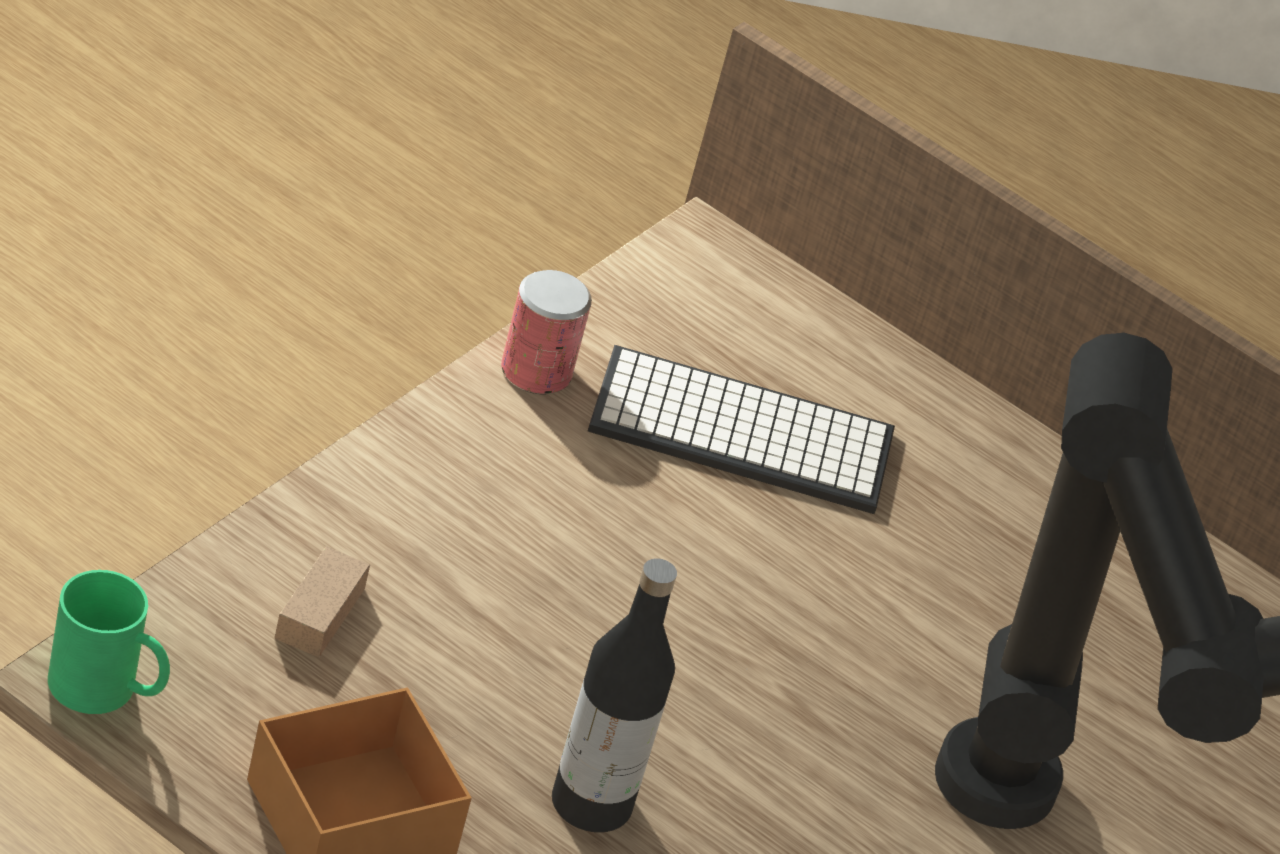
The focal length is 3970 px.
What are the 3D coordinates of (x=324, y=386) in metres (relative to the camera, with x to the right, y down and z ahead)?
(-0.411, -0.053, 5.169)

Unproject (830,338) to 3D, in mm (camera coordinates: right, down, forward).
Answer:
(201, -93, 4191)

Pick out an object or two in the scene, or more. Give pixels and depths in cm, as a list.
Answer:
- bottle [618, 711]: 350.3 cm
- mug [101, 643]: 352.8 cm

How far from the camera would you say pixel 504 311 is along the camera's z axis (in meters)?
5.353

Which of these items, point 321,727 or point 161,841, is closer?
point 321,727

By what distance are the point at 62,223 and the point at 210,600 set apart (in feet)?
5.495

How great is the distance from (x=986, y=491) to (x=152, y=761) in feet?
3.168

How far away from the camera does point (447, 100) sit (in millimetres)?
5665

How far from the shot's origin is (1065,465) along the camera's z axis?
347.1cm

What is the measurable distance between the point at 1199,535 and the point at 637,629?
1.619ft

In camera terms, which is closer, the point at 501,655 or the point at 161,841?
the point at 501,655

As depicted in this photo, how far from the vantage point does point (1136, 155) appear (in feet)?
19.388

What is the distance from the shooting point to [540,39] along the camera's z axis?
5817mm

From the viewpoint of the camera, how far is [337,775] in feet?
11.783

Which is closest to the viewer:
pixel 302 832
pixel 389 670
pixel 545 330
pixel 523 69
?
pixel 302 832

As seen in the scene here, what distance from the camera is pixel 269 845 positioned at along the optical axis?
11.542ft

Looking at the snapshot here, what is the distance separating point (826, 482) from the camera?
3998 mm

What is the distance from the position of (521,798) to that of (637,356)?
0.628 metres
